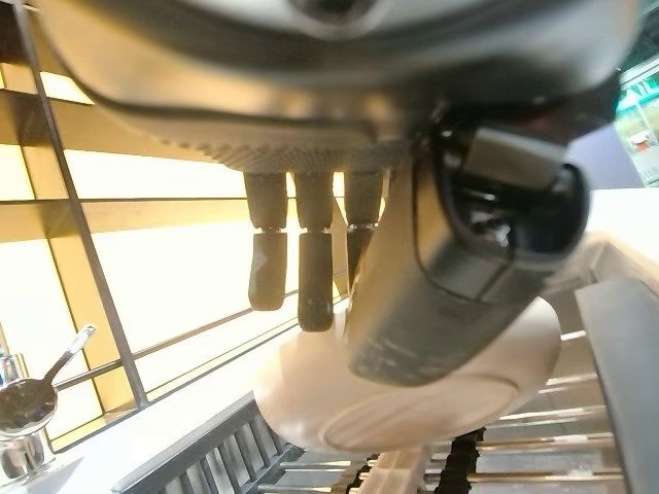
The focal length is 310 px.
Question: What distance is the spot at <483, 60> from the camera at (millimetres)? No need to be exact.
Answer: 44 millimeters

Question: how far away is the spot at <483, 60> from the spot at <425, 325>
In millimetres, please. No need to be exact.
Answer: 59 millimeters

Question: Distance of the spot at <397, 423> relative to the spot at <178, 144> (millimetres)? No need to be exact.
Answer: 131 millimeters

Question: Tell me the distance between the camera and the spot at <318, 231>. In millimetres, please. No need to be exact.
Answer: 132 millimeters

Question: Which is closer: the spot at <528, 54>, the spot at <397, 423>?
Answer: the spot at <528, 54>

